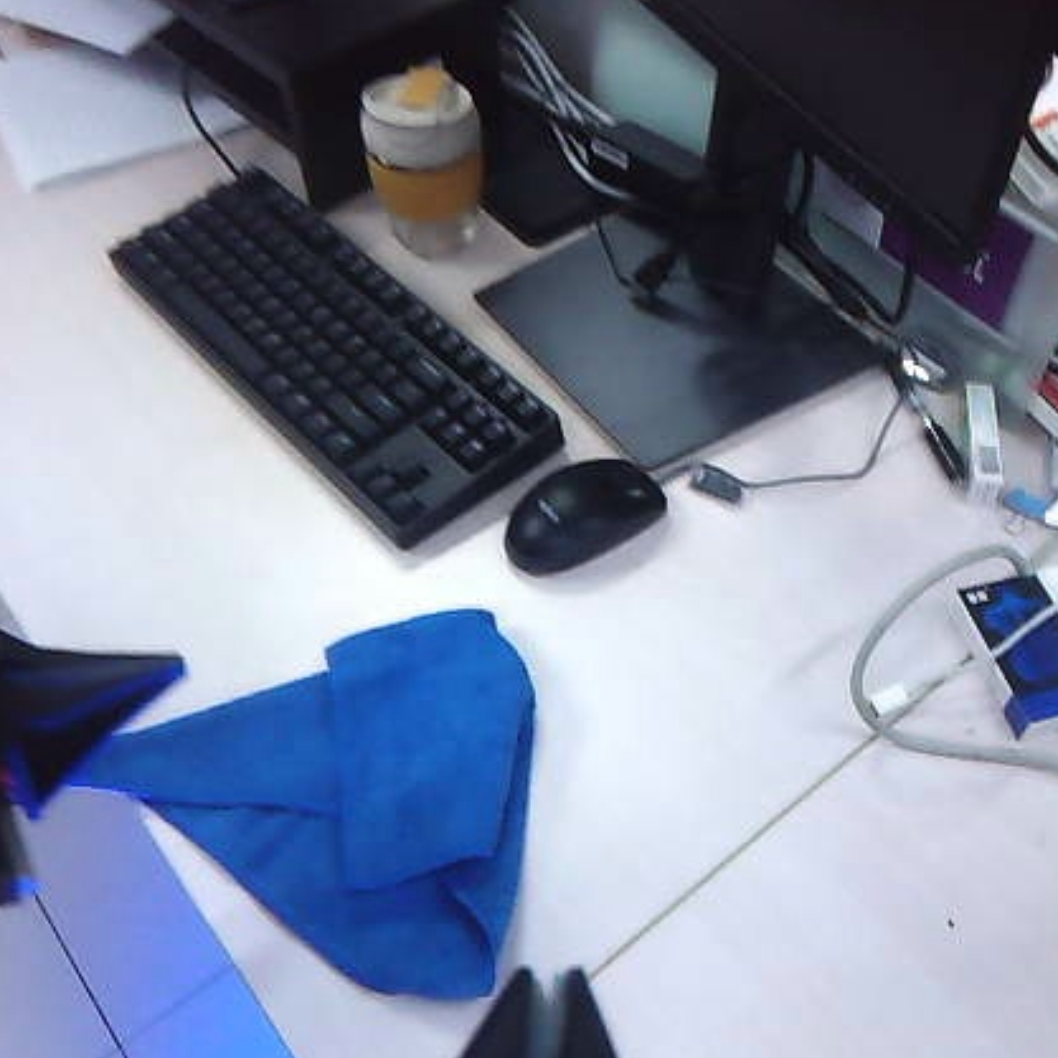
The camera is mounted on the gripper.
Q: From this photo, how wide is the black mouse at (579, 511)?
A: 62 mm
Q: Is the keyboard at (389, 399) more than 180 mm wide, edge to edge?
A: no
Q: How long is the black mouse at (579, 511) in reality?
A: 105 mm
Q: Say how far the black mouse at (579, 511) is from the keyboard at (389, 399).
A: 158 mm
